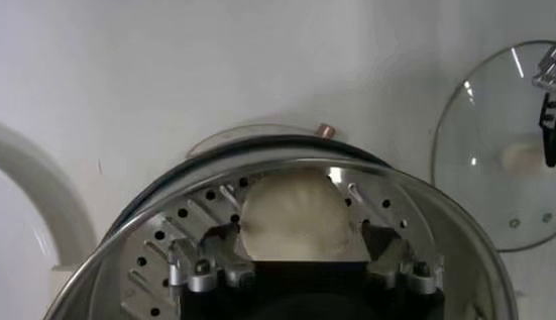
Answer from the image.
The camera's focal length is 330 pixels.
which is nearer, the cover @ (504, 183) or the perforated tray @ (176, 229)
the perforated tray
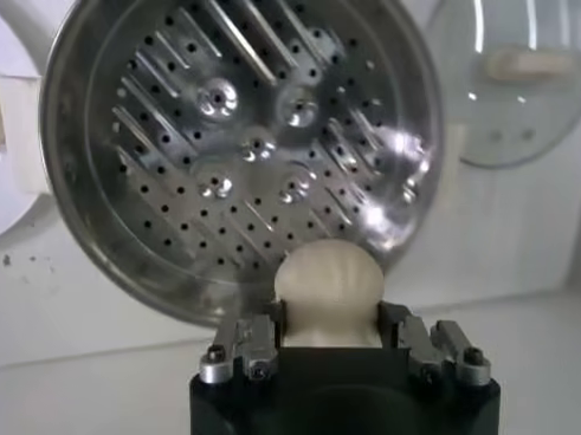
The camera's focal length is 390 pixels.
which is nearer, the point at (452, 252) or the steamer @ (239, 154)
the steamer @ (239, 154)
